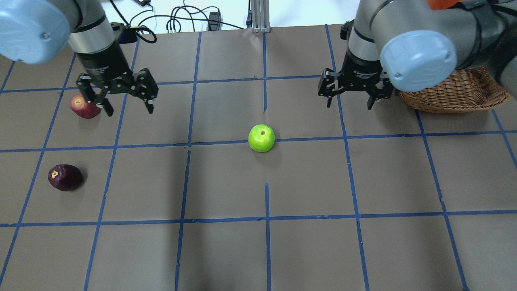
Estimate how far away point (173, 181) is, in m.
0.849
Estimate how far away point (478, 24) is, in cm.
33.7
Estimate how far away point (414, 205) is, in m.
0.777
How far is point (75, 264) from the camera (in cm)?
76.4
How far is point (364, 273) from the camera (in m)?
0.716
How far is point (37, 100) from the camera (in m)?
1.000
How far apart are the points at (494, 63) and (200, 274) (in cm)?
73.5
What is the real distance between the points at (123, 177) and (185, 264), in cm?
33.1
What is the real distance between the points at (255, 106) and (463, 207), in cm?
66.7
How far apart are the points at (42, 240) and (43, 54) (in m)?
0.683
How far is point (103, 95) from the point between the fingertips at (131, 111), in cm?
7.3
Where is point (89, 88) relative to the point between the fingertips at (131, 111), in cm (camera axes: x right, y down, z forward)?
-6.3, -4.1, -5.4
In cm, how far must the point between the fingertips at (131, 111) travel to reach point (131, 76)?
10.7
